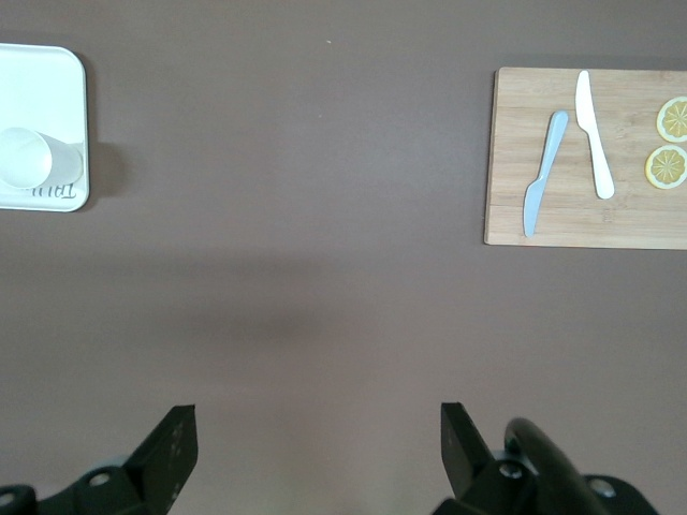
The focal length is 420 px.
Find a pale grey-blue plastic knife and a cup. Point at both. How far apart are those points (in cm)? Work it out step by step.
Pale grey-blue plastic knife: at (559, 118), depth ~ 56.5 cm
Cup: at (37, 160), depth ~ 56.4 cm
Difference in the image plane ~ 71.9 cm
Depth difference = 56.5 - 56.4 = 0.1 cm
Total distance = sqrt(difference in the image plane**2 + depth difference**2) = sqrt(71.9**2 + 0.1**2) = 71.9 cm
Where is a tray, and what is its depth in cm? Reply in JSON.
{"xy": [41, 77], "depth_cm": 56.5}
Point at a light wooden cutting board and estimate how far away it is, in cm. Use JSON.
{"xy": [642, 217], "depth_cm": 58.2}
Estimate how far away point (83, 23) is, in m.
0.559
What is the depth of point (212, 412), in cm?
63.3
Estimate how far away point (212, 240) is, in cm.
59.9
